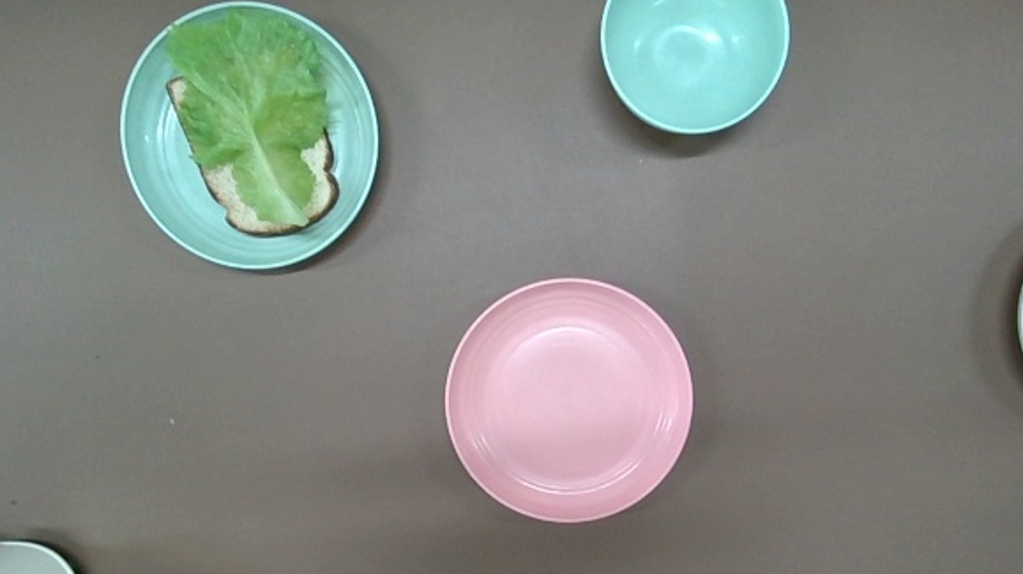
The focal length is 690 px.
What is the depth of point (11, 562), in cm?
57.4
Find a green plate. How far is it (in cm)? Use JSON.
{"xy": [163, 172], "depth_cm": 53.6}
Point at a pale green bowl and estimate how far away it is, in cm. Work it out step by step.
Pixel: (693, 25)
Endpoints: (601, 45), (788, 45)
Size in pixels = 788 - 601 = 187 px
True size ≈ 13.6 cm
Depth = focal length * true size / size in pixels = 690 * 13.6 / 187 = 50.2 cm
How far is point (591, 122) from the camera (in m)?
0.544
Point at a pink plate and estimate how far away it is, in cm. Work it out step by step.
Pixel: (568, 398)
Endpoints: (446, 400), (691, 400)
Size in pixels = 691 - 446 = 245 px
True size ≈ 19.7 cm
Depth = focal length * true size / size in pixels = 690 * 19.7 / 245 = 55.5 cm
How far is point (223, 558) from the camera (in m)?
0.593
